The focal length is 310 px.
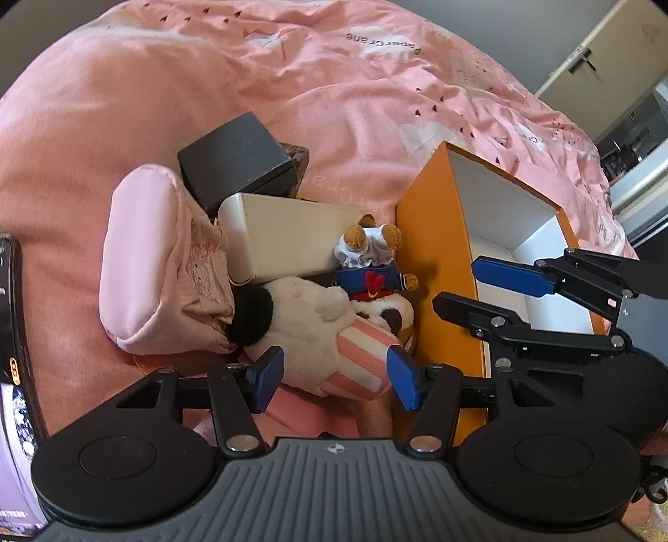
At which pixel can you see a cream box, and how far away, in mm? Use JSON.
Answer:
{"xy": [288, 238], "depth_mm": 210}

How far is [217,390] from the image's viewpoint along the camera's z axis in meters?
0.086

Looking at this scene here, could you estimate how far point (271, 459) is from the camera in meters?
0.052

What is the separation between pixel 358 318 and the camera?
0.201 m

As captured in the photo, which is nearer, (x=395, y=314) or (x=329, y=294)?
(x=329, y=294)

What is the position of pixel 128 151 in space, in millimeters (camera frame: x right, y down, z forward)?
(-126, -78, 148)

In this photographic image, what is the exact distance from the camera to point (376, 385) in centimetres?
18.3

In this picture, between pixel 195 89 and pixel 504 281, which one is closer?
pixel 504 281

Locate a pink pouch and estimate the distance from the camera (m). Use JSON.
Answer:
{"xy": [150, 259], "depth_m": 0.107}

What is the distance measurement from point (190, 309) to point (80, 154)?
0.365 feet

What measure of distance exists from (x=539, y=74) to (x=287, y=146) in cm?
218.1

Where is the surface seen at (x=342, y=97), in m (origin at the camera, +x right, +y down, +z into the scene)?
(0.010, -0.253, 0.385)

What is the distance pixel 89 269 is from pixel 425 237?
265 millimetres

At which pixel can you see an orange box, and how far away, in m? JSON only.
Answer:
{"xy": [439, 250], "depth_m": 0.255}

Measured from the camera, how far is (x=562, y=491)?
34mm

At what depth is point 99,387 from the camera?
0.093 metres

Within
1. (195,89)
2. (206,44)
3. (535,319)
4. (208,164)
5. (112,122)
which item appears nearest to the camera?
(112,122)

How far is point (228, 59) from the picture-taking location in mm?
308

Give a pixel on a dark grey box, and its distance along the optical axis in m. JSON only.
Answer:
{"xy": [234, 159], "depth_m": 0.205}

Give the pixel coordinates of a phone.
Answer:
(13, 334)

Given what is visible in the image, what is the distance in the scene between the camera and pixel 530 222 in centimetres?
36.7

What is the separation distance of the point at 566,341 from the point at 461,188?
27.3 cm
